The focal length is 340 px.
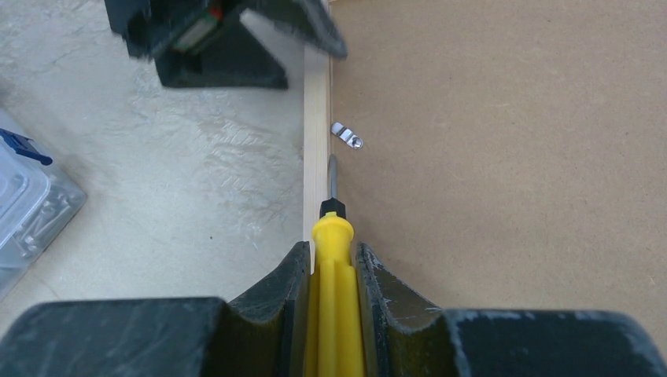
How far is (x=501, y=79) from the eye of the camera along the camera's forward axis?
20.2cm

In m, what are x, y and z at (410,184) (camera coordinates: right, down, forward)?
(0.041, -0.005, 0.197)

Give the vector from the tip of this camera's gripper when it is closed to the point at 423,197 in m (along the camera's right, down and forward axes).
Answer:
(0.049, -0.024, 0.045)

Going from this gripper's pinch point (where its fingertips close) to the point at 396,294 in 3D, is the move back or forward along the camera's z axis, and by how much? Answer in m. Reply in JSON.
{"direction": "back", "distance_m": 0.060}

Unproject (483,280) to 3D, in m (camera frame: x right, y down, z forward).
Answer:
(0.075, 0.045, 0.177)

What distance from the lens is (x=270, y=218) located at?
0.219 metres

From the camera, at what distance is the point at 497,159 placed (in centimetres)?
19.1

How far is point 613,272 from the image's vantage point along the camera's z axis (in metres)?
0.167

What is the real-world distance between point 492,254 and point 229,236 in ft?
0.518

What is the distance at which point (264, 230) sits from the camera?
217 mm

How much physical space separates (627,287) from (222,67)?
0.771ft

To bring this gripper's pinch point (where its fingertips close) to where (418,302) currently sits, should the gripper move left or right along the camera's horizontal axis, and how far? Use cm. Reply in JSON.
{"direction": "right", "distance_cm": 2.1}

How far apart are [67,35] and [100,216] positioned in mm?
177

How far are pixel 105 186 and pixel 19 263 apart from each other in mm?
75

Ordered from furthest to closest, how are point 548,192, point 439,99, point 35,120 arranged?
point 35,120, point 439,99, point 548,192

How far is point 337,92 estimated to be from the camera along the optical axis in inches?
8.69

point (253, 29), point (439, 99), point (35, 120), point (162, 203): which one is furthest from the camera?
point (35, 120)

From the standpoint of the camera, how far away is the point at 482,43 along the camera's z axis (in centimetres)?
21.0

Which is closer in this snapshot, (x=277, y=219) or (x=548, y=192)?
(x=548, y=192)

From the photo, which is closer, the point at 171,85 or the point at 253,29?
the point at 171,85

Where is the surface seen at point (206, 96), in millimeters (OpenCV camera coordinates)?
(-99, -72, 252)

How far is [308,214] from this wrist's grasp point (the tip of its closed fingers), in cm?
5.9

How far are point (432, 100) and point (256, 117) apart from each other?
0.119 metres

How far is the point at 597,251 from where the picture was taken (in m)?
0.170

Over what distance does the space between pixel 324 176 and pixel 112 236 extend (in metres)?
0.159

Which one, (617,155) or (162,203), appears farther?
(162,203)

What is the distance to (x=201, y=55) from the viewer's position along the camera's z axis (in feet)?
0.580
